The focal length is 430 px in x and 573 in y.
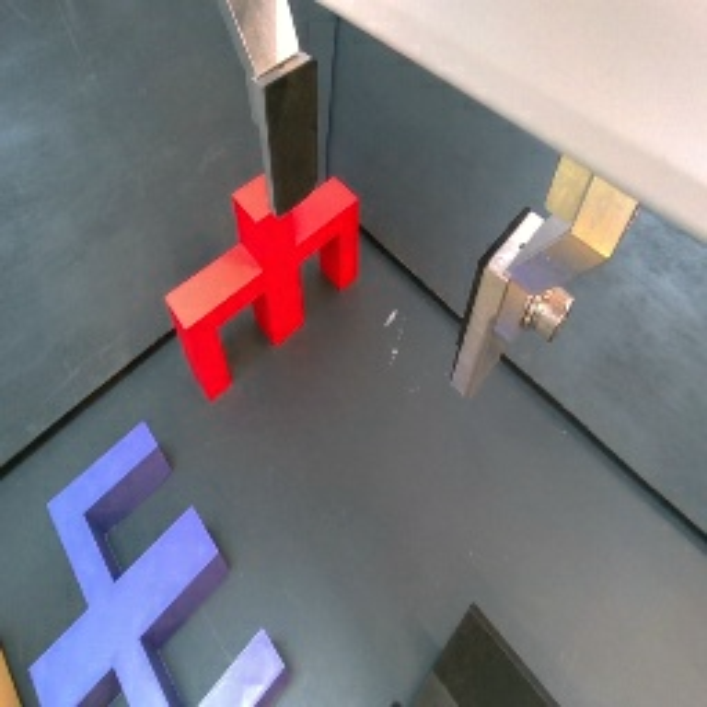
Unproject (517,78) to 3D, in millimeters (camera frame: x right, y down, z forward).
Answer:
(26, -31, 64)

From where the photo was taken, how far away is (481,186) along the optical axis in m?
0.36

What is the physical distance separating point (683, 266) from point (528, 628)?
0.686ft

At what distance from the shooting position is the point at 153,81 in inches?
13.61

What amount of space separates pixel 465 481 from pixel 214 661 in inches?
7.31

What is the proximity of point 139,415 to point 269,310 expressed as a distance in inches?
4.63

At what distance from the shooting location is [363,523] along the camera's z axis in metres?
0.29

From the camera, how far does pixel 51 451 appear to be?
0.32 meters

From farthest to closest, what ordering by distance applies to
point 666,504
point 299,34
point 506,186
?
point 299,34 → point 506,186 → point 666,504

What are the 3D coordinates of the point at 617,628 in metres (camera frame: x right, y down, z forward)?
(0.168, 0.126, 0.264)

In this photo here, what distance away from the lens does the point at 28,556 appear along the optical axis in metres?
0.28

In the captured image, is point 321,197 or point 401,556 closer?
point 401,556

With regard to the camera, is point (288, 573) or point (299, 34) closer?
point (288, 573)

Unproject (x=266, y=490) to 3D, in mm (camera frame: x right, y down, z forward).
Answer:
(-56, 71, 305)

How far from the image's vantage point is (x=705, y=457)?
28.4cm

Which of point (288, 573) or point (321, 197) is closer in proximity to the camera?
point (288, 573)

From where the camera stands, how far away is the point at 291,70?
0.15 meters

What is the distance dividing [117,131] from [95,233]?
6.3cm

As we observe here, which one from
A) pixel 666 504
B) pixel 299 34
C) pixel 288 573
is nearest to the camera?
pixel 288 573

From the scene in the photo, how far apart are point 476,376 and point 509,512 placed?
192 millimetres

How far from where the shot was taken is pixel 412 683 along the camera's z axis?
0.25 m

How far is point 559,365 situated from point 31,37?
42.4 cm

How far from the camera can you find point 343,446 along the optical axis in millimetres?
321
